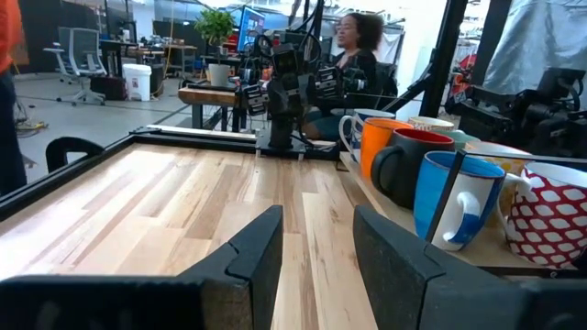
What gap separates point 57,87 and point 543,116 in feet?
19.577

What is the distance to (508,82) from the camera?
85.18 inches

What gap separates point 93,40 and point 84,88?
75.7 cm

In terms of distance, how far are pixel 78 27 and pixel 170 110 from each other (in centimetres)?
198.1

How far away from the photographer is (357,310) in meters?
0.314

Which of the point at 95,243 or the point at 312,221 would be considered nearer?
the point at 95,243

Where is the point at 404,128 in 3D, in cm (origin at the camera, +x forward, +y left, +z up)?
(47.1, -17.4, 6.2)

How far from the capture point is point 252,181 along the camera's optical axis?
593 mm

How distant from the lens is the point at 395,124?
53.2cm

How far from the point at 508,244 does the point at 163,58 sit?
5565 millimetres

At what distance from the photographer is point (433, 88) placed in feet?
2.299

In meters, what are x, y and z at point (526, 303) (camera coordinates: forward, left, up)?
(0.038, -0.030, -0.018)

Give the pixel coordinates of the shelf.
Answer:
(481, 261)

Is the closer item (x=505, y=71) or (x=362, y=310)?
(x=362, y=310)

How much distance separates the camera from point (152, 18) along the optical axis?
4.747m

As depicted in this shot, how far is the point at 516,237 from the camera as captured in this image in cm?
35.5

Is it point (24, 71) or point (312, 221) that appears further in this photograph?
point (24, 71)

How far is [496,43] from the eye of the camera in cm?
231.2
